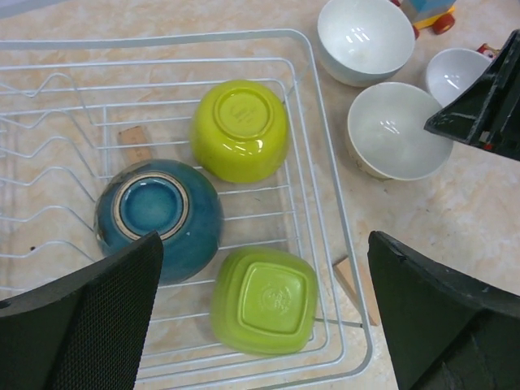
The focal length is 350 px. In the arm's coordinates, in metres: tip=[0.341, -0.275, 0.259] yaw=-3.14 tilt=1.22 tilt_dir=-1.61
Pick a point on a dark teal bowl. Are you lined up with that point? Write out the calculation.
Dark teal bowl: pixel (160, 213)
Where the gripper would land if lowered straight down: (240, 282)
Error right in the image ≈ -0.070 m
Error up in the image ≈ 0.052 m
Image right, in the arm's axes = (cos(yaw), sin(yaw)) = (cos(-3.14), sin(-3.14)) = (-1.000, -0.002)
Image up, in the arm's axes = (-sin(yaw), cos(yaw)) = (0.002, -1.000)
Move = error right × image right + error up × image up = -0.070 × (-1.000, -0.002) + 0.052 × (0.002, -1.000) = (0.070, -0.052) m
Target = tip + move = (0.341, -0.275) + (0.070, -0.052) = (0.411, -0.327) m
Length of the move = √(0.070² + (-0.052)²) = 0.087 m
Lined up (within 0.02 m)? 0.087 ≥ 0.02, so no
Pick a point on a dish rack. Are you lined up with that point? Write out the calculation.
Dish rack: pixel (38, 162)
Where the gripper would land if lowered straight down: (240, 282)
Error right in the image ≈ -0.222 m
Error up in the image ≈ 0.129 m
Image right, in the arm's axes = (cos(yaw), sin(yaw)) = (cos(-3.14), sin(-3.14)) = (-1.000, -0.002)
Image up, in the arm's axes = (-sin(yaw), cos(yaw)) = (0.002, -1.000)
Move = error right × image right + error up × image up = -0.222 × (-1.000, -0.002) + 0.129 × (0.002, -1.000) = (0.222, -0.129) m
Target = tip + move = (0.341, -0.275) + (0.222, -0.129) = (0.563, -0.404) m
Length of the move = √(0.222² + (-0.129)²) = 0.257 m
Lined up (within 0.02 m)? 0.257 ≥ 0.02, so no
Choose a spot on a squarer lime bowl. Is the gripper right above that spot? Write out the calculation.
Squarer lime bowl: pixel (265, 300)
Where the gripper would land if lowered straight down: (240, 282)
Error right in the image ≈ 0.022 m
Error up in the image ≈ -0.014 m
Image right, in the arm's axes = (cos(yaw), sin(yaw)) = (cos(-3.14), sin(-3.14)) = (-1.000, -0.002)
Image up, in the arm's axes = (-sin(yaw), cos(yaw)) = (0.002, -1.000)
Move = error right × image right + error up × image up = 0.022 × (-1.000, -0.002) + (-0.014) × (0.002, -1.000) = (-0.022, 0.014) m
Target = tip + move = (0.341, -0.275) + (-0.022, 0.014) = (0.319, -0.261) m
Length of the move = √((-0.022)² + 0.014²) = 0.026 m
Lined up (within 0.02 m)? 0.026 ≥ 0.02, so no
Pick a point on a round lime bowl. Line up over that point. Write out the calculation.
Round lime bowl: pixel (240, 131)
Where the gripper would land if lowered straight down: (240, 282)
Error right in the image ≈ -0.005 m
Error up in the image ≈ 0.143 m
Image right, in the arm's axes = (cos(yaw), sin(yaw)) = (cos(-3.14), sin(-3.14)) = (-1.000, -0.002)
Image up, in the arm's axes = (-sin(yaw), cos(yaw)) = (0.002, -1.000)
Move = error right × image right + error up × image up = -0.005 × (-1.000, -0.002) + 0.143 × (0.002, -1.000) = (0.005, -0.143) m
Target = tip + move = (0.341, -0.275) + (0.005, -0.143) = (0.346, -0.418) m
Length of the move = √(0.005² + (-0.143)²) = 0.143 m
Lined up to begin with (within 0.02 m)? 0.143 ≥ 0.02, so no
